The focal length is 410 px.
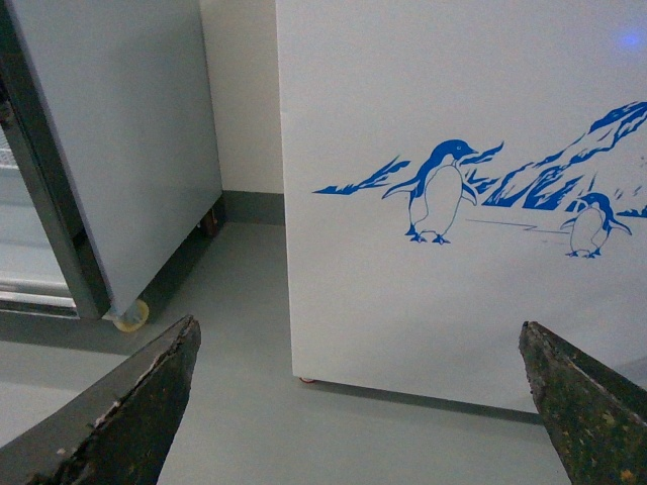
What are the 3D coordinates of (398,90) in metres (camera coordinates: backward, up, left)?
(-0.372, 0.146, -0.070)

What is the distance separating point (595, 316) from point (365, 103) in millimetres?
349

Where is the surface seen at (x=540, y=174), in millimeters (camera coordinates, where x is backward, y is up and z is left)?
(-385, 71, -208)

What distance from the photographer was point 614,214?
390mm

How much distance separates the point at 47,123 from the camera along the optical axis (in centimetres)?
52.1

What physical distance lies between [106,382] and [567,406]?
9.1 cm

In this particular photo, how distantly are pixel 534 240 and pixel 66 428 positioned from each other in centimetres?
44.2

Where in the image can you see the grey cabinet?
[122,132]

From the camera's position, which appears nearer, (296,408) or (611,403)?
(611,403)

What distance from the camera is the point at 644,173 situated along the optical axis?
1.201 feet

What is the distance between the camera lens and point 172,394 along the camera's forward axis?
8.5 centimetres

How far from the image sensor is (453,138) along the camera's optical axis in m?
0.385

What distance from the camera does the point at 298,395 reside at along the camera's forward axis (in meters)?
0.684

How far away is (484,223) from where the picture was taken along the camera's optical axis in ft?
1.378

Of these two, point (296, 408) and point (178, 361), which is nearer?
point (178, 361)

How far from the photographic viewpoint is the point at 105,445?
0.064 meters

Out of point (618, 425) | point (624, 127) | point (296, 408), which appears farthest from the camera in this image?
point (296, 408)

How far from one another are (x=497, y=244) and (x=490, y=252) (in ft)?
0.039
